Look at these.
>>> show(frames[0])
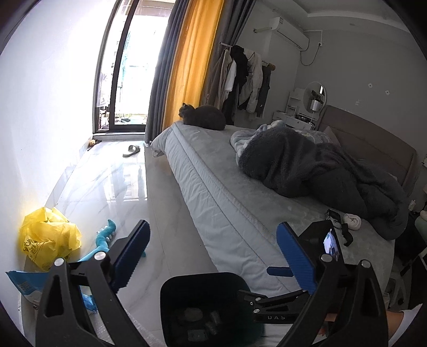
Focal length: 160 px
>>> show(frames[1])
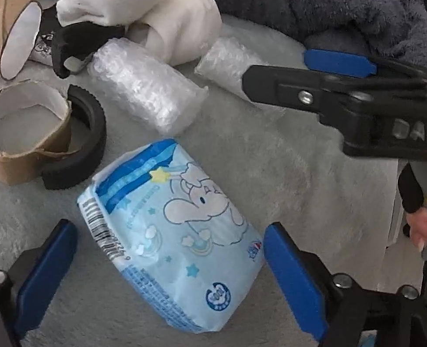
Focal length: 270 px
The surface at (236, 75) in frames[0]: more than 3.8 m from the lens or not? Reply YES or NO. NO.
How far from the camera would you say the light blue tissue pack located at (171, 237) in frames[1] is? ~0.09 m.
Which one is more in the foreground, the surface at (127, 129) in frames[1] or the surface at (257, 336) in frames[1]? The surface at (257, 336) in frames[1].
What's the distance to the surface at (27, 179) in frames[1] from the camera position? ~0.09 m.
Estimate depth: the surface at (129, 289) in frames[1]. ~0.09 m.
